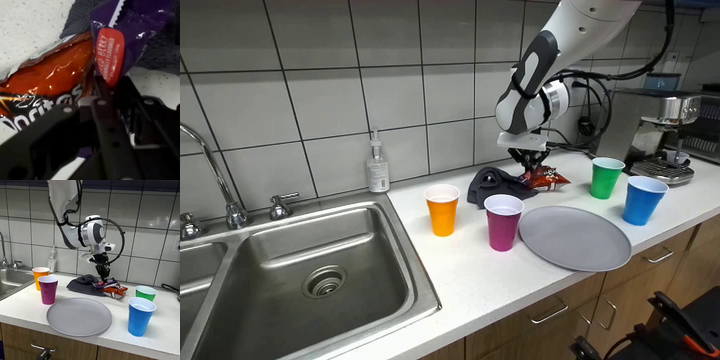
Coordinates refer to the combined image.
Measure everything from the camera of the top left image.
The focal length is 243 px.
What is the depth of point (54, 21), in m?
0.223
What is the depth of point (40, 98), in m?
0.196
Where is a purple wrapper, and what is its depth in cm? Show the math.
Pixel: (140, 22)
Edge pixels: (99, 4), (147, 42)
Span in the image = √((147 - 99)² + (42 - 4)²) = 61 px
True span ≈ 3.5 cm
Depth = focal length × true span / span in the image = 243 × 3.5 / 61 = 13.9 cm
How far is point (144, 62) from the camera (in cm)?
19.7
